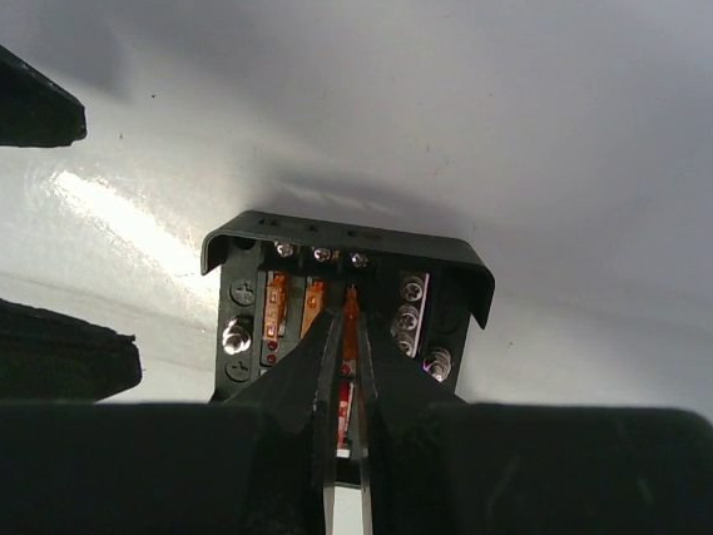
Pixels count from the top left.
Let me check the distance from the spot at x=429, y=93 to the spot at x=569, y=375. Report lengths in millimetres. Approximately 117 mm
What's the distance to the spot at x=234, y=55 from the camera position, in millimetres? Approximately 160 mm
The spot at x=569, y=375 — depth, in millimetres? Approximately 188 mm
